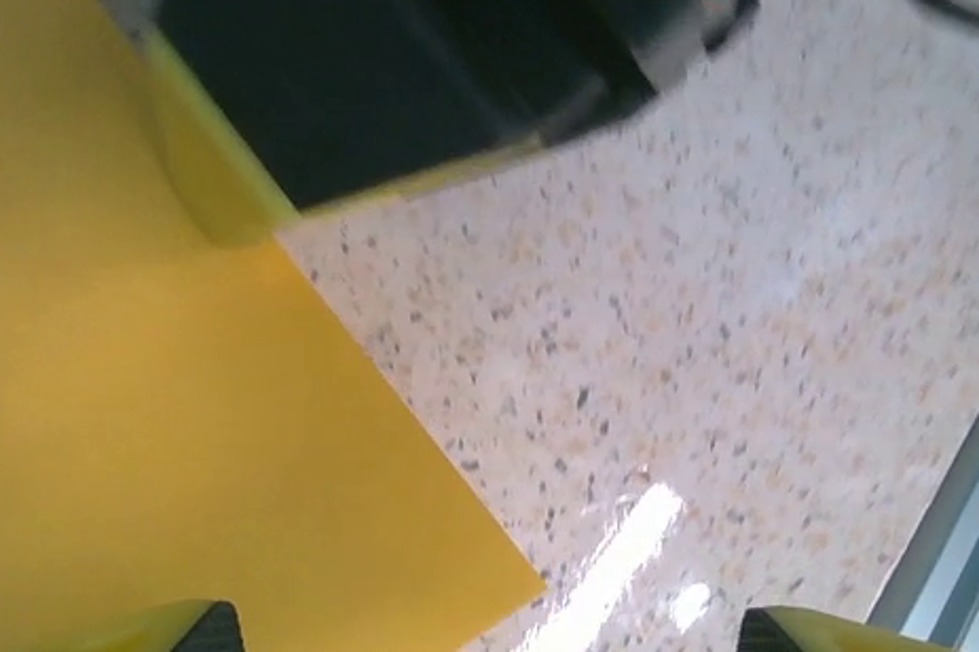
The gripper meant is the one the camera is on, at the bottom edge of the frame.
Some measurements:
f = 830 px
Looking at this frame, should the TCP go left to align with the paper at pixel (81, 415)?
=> Yes
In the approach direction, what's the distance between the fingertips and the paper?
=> 67 millimeters from the fingertips.
